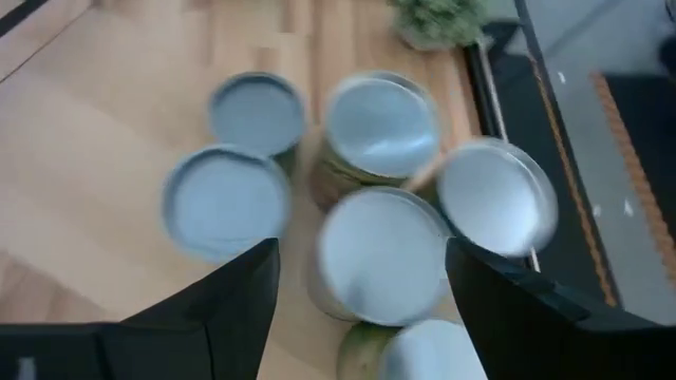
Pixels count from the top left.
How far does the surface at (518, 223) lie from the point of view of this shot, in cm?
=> about 18.7 cm
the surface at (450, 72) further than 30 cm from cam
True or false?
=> true
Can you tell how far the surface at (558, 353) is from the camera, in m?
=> about 0.061 m
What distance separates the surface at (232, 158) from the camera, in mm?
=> about 190 mm
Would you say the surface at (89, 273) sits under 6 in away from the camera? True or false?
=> false
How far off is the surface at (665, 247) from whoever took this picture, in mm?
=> about 1477 mm
